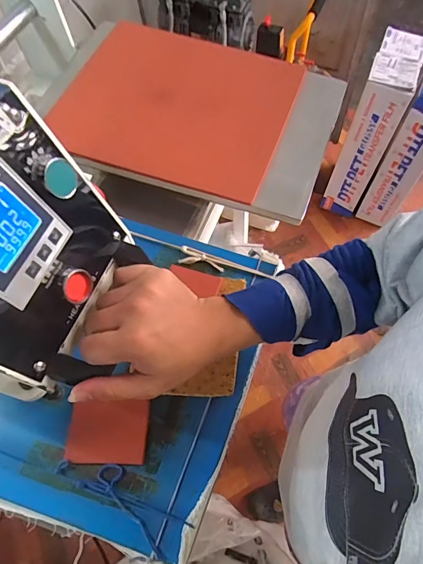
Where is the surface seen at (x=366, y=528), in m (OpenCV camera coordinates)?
(0.112, 0.178, 0.237)

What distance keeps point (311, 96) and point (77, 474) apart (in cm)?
84.5

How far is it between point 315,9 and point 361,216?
88.5cm

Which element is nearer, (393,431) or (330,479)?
(393,431)

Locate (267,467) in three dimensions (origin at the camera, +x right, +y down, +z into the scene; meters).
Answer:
(0.212, 0.685, 1.265)

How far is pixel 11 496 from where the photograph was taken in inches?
17.03

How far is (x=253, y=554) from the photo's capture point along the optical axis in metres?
0.84

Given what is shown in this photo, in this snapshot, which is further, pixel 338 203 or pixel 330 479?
pixel 338 203

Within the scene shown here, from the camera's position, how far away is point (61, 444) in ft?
1.47

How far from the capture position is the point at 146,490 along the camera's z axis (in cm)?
42.2

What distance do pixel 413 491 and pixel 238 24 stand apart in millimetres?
1378

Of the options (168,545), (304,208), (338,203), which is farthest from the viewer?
(338,203)

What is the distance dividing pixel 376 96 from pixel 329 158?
750 mm

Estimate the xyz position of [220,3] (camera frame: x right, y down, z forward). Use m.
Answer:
(0.042, -0.822, 1.187)

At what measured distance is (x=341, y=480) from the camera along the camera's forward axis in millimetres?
294

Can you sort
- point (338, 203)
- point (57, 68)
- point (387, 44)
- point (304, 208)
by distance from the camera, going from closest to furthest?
point (304, 208) → point (57, 68) → point (387, 44) → point (338, 203)

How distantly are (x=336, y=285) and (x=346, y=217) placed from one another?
1.58 meters

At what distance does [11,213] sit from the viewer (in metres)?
0.26

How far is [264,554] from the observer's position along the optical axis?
835 millimetres

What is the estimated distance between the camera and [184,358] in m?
0.30

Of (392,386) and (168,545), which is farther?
(168,545)

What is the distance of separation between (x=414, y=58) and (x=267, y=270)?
47.43 inches

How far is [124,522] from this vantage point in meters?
0.41
